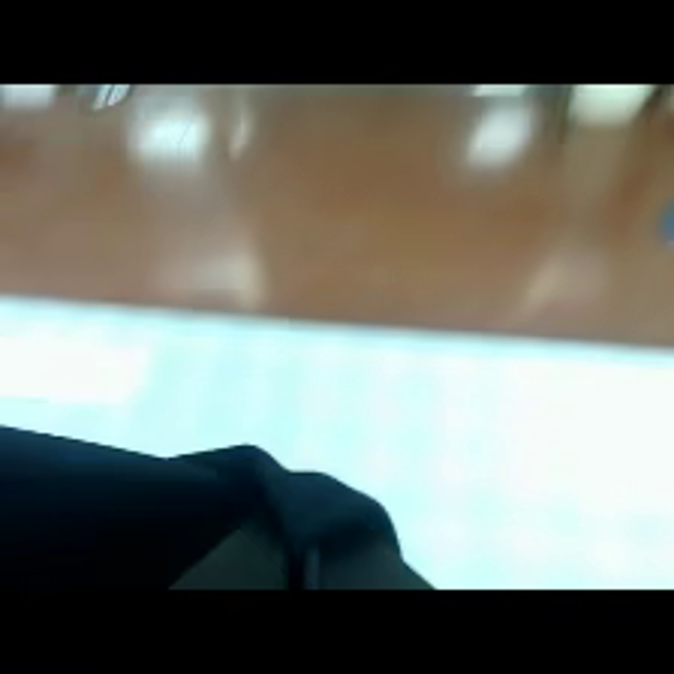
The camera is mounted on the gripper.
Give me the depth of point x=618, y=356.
approximately 797 mm

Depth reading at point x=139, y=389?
approximately 833 mm

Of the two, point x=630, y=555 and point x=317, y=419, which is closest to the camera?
point x=630, y=555

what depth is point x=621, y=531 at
approximately 669 mm

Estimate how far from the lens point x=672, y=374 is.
approximately 774 mm

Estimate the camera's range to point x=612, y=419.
approximately 747 mm

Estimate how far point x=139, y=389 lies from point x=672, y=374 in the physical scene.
approximately 612 mm

